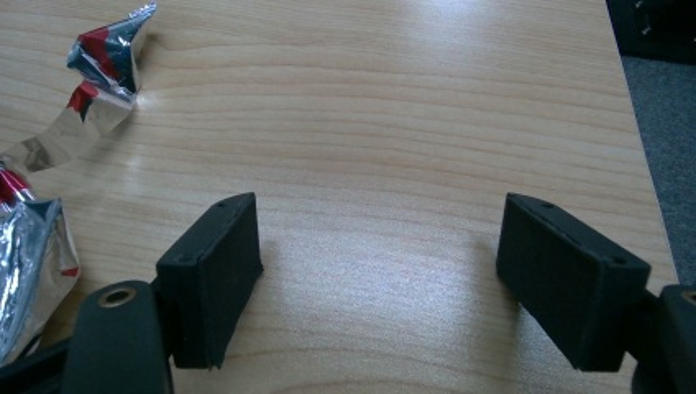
Question: Tell me the distance from the viewpoint to the point at 66,230. Answer in cm. Answer in a sentence.
Answer: Relative to the camera, the point at 66,230 sits at a depth of 7.7 centimetres.

Question: Need depth of the point at 222,261 from the camera. Answer in cm. Answer in a sentence.
Answer: The distance between the lens and the point at 222,261 is 7.0 centimetres.

Question: Give me the depth of the point at 439,325. Answer in cm. Answer in a sentence.
Answer: Seen from the camera, the point at 439,325 lies at a depth of 10.0 centimetres.

Question: Roughly how far is the point at 286,271 from the point at 66,230 in the actual scene, in cm? Answer in a sentence.
Answer: The straight-line distance between the point at 286,271 and the point at 66,230 is 5.5 centimetres.

Question: Range to the point at 442,316, in cm? Answer in a sentence.
Answer: In camera coordinates, the point at 442,316 has a depth of 10.1 centimetres.

Question: What is the distance between the camera and the point at 23,146, in cm? Answer in a sentence.
Answer: The estimated depth of the point at 23,146 from the camera is 10.6 centimetres.

